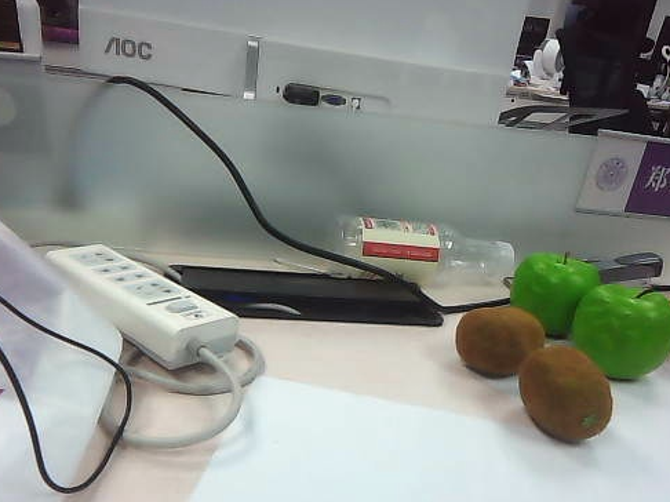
The true width of the fruit at column 496, row 338 is 69 mm.
The depth at the power strip at column 160, row 315 is 445 mm.
distance from the plastic bottle at column 419, row 251 to the fruit at column 496, row 338 is roughly 180 mm
